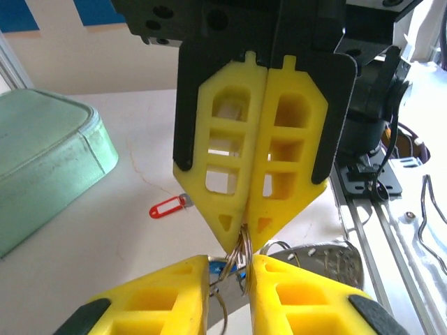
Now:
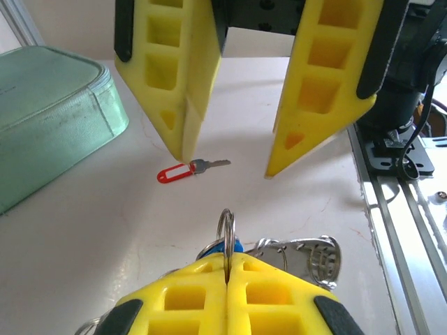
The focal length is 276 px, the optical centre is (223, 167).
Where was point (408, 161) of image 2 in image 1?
[379, 184]
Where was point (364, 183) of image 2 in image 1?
[342, 207]
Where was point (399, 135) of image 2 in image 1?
[369, 159]
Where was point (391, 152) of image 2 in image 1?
[364, 176]
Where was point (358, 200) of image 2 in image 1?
[337, 225]
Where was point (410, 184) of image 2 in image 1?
[382, 205]
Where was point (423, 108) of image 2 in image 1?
[391, 133]
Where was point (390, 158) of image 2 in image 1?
[363, 182]
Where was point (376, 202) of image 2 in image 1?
[352, 226]
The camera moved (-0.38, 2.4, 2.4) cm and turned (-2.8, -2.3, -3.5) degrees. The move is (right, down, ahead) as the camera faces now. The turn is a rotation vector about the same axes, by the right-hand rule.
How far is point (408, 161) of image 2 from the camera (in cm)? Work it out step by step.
Match in image 1: (379, 184)
Lens distortion: small
Without the rotation = (379, 184) rotated by (2.8, 2.3, 3.5) degrees = (393, 181)
Shift in y = 181 - 161 = 20 px
Pixels from centre = 181 - 167 = 14 px
Depth = (focal length · move down - pixels from centre · move ahead) / shift = (276 · 2.4 - 14 · 2.4) / 20 = (662.4 - 33.6) / 20 = 628.8 / 20 = 31.4 cm
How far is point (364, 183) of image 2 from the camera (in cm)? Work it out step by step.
Match in image 1: (342, 207)
Lens distortion: small
Without the rotation = (342, 207) rotated by (2.8, 2.3, 3.5) degrees = (352, 202)
Shift in y = 202 - 183 = 19 px
Pixels from centre = 202 - 167 = 35 px
Depth = (focal length · move down - pixels from centre · move ahead) / shift = (276 · 2.4 - 35 · 2.4) / 19 = (662.4 - 84) / 19 = 578.4 / 19 = 30.4 cm
